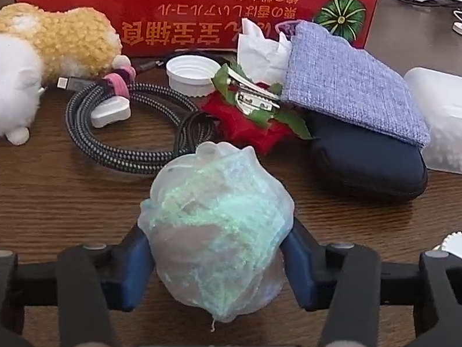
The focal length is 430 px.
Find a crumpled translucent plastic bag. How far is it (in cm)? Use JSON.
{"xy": [218, 231], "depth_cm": 11.9}
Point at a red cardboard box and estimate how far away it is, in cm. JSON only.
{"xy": [195, 11], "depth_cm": 35.2}
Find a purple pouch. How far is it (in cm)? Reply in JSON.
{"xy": [352, 86], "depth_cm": 27.0}
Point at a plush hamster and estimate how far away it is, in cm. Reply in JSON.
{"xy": [33, 72], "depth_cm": 24.6}
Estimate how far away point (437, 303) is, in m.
0.073
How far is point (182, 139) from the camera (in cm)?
24.1
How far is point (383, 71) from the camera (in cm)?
30.0
